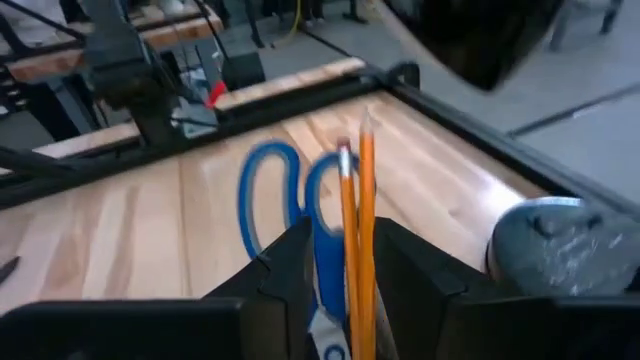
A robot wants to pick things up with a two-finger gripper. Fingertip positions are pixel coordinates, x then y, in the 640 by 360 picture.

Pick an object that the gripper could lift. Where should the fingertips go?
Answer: [[256, 187], [285, 215]]

